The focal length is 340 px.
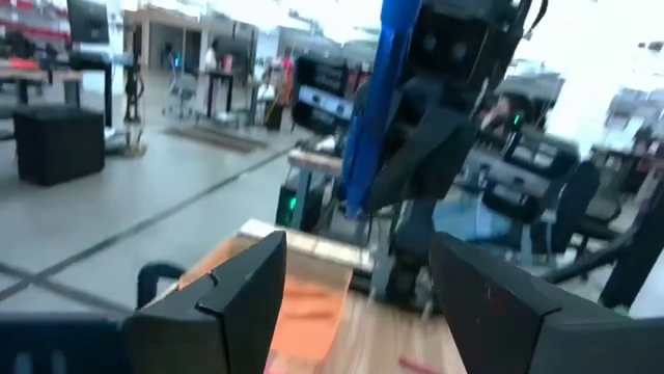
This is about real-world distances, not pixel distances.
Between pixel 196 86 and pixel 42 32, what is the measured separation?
1.937 m

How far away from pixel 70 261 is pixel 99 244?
8.71 inches

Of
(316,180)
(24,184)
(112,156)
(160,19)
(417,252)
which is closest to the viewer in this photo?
(417,252)

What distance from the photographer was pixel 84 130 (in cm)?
303.2

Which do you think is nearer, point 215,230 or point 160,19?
point 215,230

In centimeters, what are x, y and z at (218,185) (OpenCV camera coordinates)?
(-120.8, -4.9, 350.0)

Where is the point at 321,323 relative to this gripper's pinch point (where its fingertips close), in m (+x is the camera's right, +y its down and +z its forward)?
(-0.033, 0.214, 0.476)

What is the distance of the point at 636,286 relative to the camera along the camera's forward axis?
0.558 m

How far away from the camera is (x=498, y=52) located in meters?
0.214

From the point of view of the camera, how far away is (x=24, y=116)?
2698 millimetres

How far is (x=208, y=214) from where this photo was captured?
112.17 inches

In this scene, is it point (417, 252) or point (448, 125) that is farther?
point (417, 252)

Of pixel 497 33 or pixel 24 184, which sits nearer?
pixel 497 33

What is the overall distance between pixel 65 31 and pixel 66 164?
5.247 ft

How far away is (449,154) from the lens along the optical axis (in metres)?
0.224

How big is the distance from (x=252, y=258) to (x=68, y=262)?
2454 mm

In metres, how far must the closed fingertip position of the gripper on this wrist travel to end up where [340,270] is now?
0.580

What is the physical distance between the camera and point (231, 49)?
4.808 meters

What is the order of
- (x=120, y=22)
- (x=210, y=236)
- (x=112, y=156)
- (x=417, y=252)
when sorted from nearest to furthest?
(x=417, y=252) < (x=210, y=236) < (x=112, y=156) < (x=120, y=22)

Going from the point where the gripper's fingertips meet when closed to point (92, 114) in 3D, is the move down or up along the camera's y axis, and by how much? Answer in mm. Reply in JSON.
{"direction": "up", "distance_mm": 716}

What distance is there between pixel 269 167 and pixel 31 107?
237.9cm

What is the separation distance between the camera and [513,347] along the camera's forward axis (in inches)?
2.65

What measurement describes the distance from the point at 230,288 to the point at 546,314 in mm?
59

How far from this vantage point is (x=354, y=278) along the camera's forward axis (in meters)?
0.719

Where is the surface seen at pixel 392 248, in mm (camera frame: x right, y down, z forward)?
(120, 121, 692)

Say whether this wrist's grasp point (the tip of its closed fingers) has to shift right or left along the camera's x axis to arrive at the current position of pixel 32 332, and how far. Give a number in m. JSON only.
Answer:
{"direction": "left", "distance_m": 0.042}

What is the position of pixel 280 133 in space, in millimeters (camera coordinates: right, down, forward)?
(-919, -969, 5768)
